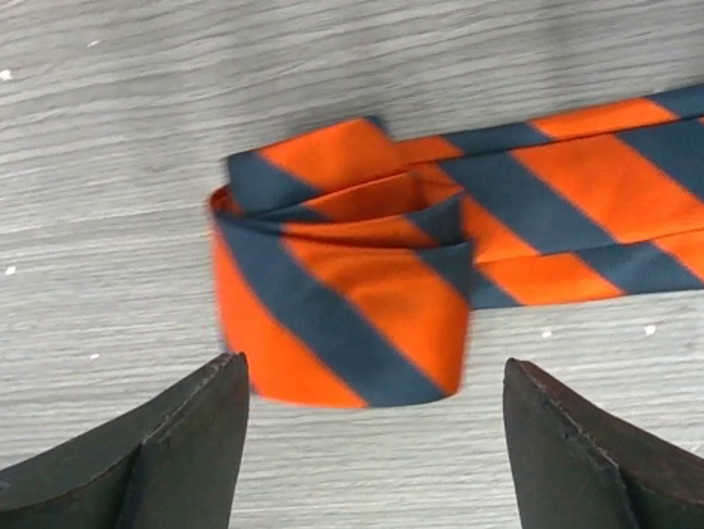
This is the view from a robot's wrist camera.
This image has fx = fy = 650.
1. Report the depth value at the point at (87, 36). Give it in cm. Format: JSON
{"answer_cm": 22.3}
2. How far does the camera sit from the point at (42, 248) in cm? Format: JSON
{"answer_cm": 25.0}
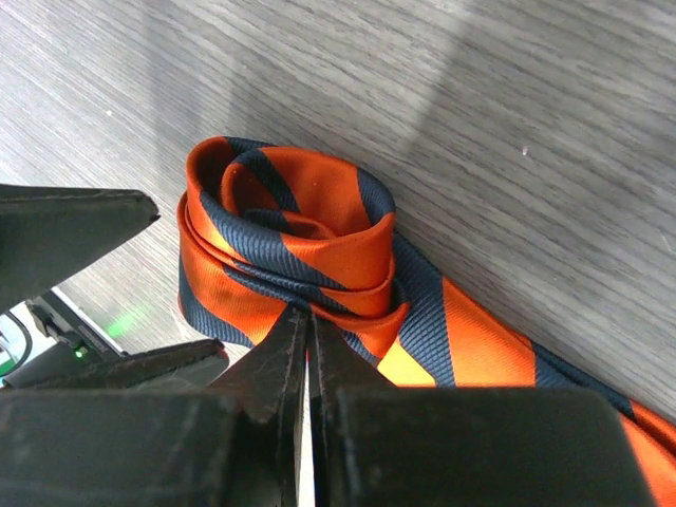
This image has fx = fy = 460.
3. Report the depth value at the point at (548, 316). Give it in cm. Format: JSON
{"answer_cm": 12.3}
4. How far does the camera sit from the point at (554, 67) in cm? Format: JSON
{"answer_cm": 9.3}
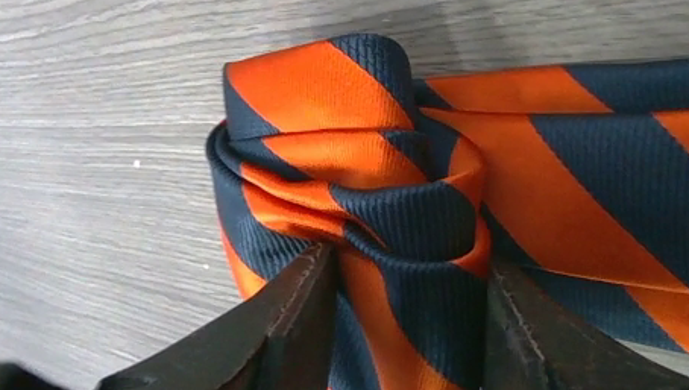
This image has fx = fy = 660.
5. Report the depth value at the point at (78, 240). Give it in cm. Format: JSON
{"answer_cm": 30.9}
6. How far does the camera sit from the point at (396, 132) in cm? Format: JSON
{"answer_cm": 12.6}
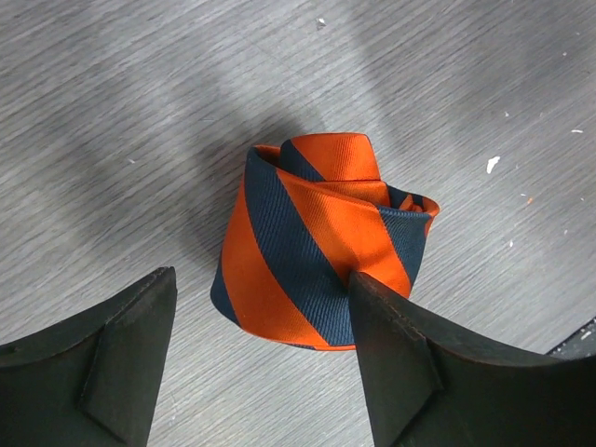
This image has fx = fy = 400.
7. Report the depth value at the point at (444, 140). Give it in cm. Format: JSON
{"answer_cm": 21.4}
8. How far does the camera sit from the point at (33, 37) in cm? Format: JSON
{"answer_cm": 12.7}
